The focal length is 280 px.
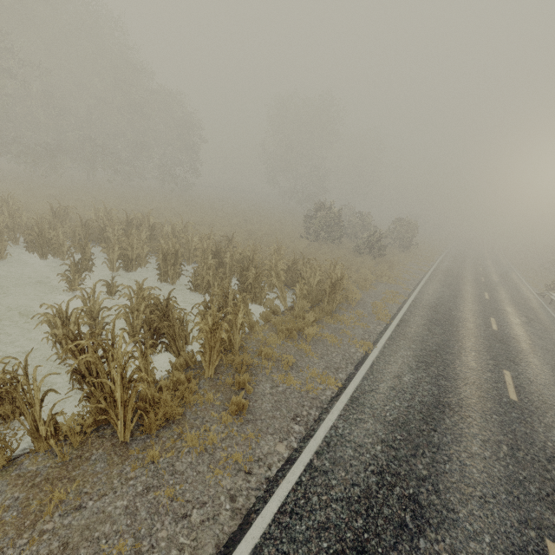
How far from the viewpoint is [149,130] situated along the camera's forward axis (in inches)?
1188

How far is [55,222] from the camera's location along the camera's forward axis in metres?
12.5

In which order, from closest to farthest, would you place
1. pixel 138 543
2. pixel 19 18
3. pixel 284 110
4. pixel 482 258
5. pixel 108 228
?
pixel 138 543, pixel 108 228, pixel 19 18, pixel 482 258, pixel 284 110

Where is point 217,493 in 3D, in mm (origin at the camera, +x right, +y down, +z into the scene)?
(-920, 3301, 4234)

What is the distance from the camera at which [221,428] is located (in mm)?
5312

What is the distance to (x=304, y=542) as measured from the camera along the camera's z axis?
3.71m

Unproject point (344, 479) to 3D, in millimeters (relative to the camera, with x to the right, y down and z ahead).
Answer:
(1119, 3372, 4621)

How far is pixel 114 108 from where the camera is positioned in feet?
94.2

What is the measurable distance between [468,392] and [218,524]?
23.1 ft

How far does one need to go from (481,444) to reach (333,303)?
6.44m

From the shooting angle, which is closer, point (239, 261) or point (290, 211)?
point (239, 261)

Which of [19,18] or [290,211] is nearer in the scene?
[19,18]

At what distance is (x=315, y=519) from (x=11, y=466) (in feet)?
14.9

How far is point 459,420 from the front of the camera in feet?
21.0

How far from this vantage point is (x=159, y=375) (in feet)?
23.6

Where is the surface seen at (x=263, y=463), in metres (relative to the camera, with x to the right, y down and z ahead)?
(-0.25, 3.23, 4.82)

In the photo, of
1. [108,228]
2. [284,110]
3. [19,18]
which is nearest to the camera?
[108,228]

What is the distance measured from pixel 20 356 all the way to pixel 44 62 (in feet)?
106

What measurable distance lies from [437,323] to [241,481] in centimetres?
1059

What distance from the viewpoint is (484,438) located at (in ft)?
19.7

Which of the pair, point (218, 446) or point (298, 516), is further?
point (218, 446)
